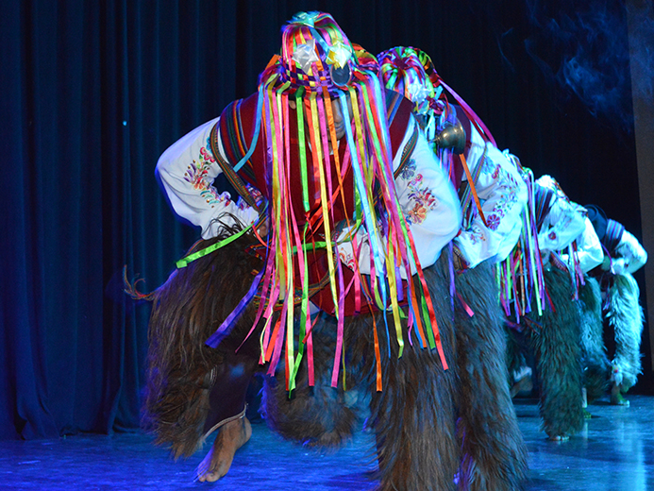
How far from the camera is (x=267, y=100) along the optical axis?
1.67 metres

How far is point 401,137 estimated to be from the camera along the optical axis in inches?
67.6

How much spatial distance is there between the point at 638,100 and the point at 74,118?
3931 mm

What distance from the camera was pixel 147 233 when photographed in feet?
12.8

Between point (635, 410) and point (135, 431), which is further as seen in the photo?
point (635, 410)

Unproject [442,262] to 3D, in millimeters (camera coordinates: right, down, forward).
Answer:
(261, 37, 1810)

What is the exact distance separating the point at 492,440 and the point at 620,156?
4.44 m

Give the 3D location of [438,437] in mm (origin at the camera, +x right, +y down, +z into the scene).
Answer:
(229, 394, 1639)

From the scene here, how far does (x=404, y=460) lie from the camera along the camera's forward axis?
1641mm

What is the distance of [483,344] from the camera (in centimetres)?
191

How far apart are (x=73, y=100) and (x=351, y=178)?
229 cm

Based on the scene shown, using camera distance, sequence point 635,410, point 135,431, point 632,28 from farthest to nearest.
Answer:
point 632,28 > point 635,410 > point 135,431

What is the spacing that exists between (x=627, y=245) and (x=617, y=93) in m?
1.60

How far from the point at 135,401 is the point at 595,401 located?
275cm

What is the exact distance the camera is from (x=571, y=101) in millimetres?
5802

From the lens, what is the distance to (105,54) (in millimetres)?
3761

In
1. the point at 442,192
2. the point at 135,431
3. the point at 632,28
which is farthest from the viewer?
the point at 632,28

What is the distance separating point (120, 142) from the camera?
3732 mm

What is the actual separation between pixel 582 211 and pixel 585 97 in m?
2.56

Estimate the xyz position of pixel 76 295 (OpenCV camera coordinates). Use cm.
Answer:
(-112, 22, 359)

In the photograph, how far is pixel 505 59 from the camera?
18.5 feet

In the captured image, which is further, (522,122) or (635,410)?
(522,122)
